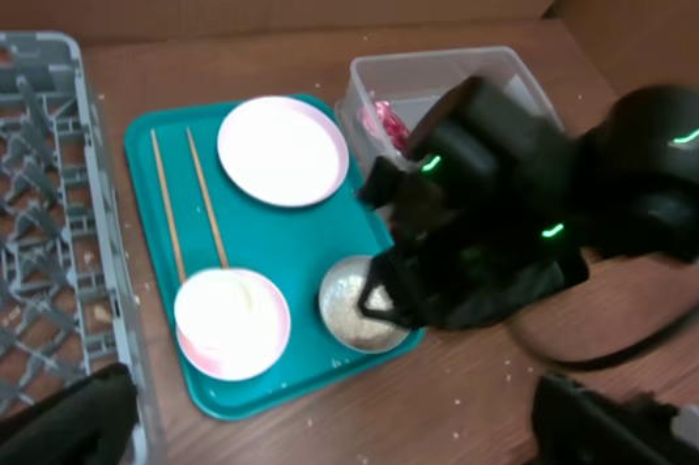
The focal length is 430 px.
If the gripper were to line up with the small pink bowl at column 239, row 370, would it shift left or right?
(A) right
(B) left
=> (B)
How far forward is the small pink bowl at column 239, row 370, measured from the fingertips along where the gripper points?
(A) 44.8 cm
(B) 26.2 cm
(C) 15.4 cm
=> (B)
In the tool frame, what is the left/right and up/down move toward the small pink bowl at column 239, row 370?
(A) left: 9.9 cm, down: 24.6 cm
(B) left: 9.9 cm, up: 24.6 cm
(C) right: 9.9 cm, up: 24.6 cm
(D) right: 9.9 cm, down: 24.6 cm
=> (A)
